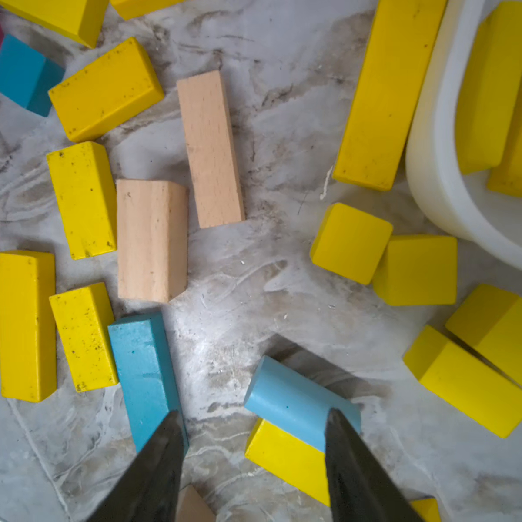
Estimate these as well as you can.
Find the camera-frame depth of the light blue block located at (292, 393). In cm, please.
15 cm.

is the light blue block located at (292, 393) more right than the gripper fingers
Yes.

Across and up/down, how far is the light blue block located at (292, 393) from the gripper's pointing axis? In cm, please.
Right 2 cm; down 4 cm.

